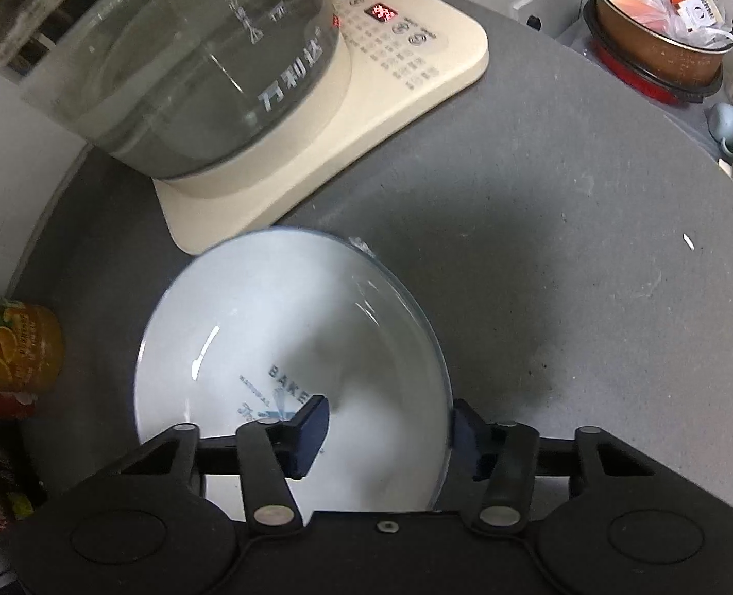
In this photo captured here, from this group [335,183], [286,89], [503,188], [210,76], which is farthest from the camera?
[335,183]

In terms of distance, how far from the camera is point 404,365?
0.497ft

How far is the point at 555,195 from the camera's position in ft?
0.569

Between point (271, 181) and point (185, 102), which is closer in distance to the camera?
point (185, 102)

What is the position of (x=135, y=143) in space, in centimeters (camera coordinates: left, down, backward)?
(10.7, -7.1, -14.3)

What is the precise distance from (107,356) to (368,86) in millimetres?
258

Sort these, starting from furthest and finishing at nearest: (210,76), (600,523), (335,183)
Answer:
(335,183)
(210,76)
(600,523)

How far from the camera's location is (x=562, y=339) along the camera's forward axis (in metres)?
0.160

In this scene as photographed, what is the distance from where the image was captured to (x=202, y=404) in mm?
192

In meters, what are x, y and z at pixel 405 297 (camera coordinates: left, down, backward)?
(-0.015, 0.000, -0.152)

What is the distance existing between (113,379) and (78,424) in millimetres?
72

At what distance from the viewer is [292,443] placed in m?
0.099

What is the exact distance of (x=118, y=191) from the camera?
0.270 meters

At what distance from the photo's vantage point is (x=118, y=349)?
0.237 metres

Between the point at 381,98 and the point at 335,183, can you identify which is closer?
the point at 381,98

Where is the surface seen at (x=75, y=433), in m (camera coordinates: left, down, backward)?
(0.252, 0.112, -0.243)

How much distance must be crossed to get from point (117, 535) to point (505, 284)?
174mm

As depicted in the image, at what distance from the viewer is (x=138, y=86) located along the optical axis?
0.365ft

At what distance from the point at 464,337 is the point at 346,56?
0.160 meters

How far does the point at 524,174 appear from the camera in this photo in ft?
0.590

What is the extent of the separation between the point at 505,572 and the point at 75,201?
35.9cm

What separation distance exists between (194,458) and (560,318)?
159 mm
